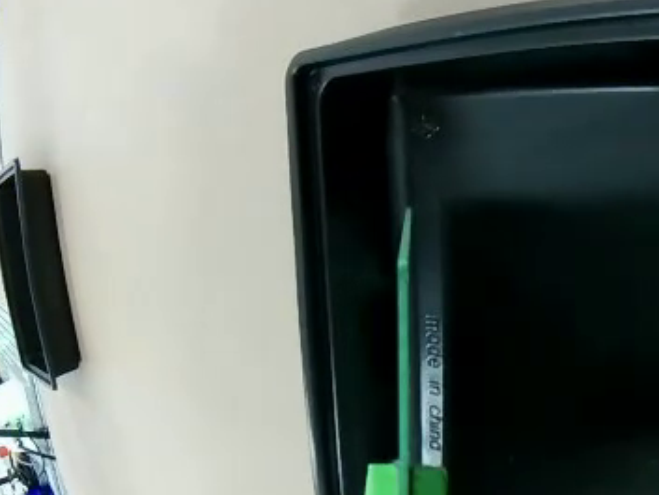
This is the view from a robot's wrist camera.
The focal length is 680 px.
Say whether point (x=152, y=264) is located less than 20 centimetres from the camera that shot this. No.
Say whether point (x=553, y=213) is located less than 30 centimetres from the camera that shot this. Yes.
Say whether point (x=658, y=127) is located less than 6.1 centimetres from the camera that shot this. No.
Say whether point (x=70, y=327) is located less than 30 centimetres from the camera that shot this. No.
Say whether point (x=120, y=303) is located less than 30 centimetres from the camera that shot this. No.
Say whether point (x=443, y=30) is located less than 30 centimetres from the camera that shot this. Yes.
